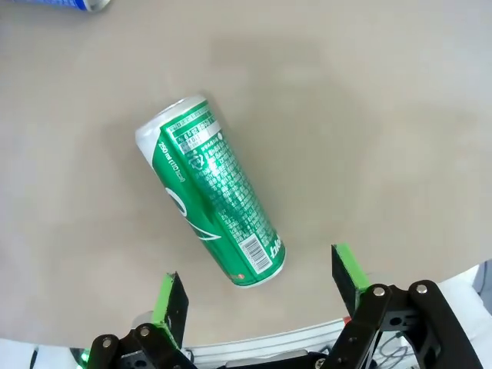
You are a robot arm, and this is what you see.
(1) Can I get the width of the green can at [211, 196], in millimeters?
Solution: Roughly 49mm.
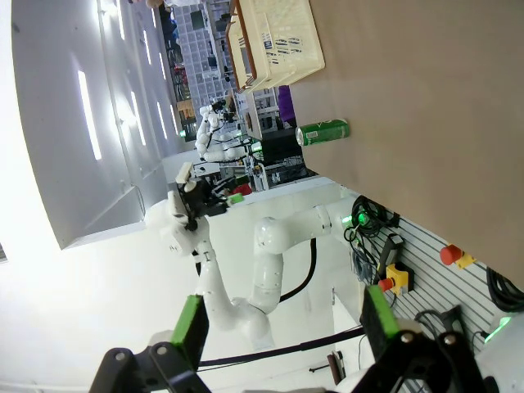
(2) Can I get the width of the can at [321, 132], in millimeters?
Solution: Roughly 52mm.
